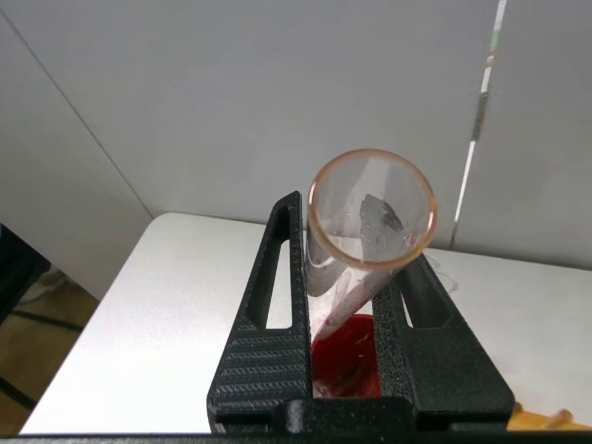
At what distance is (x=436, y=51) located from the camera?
0.28m

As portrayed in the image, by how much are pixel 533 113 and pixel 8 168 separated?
2.226ft

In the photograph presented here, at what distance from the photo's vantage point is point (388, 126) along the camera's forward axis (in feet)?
1.12

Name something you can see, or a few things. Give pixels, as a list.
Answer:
- clear test tube (369, 209)

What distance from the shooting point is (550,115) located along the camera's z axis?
293 mm

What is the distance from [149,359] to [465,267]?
362 millimetres

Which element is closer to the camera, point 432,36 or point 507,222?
point 432,36

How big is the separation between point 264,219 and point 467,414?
461mm

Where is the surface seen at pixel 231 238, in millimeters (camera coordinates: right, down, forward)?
(-84, 21, 525)

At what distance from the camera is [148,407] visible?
0.40 meters

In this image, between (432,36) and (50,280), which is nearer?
(432,36)

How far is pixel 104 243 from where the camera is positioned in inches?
28.79

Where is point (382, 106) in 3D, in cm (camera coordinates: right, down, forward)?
(7.1, -9.5, 32.7)

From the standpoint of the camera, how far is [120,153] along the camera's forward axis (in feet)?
1.58

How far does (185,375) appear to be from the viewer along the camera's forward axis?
415 mm

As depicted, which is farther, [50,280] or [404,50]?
[50,280]

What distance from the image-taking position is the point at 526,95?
28.5 cm

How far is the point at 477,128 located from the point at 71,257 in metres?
0.83
